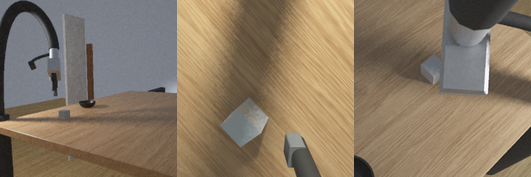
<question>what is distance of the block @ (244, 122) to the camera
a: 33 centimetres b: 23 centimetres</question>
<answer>b</answer>
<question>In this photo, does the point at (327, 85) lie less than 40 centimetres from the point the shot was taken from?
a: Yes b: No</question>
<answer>a</answer>
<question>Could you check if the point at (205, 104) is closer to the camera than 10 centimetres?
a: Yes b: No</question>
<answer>b</answer>
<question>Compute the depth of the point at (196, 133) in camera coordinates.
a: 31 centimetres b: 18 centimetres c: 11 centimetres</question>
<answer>a</answer>
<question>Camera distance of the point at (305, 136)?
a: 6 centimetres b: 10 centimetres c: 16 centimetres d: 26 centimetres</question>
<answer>d</answer>
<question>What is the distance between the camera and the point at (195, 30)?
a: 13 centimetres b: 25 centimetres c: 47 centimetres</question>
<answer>b</answer>
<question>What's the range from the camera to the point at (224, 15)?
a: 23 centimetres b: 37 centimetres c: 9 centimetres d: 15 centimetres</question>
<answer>a</answer>
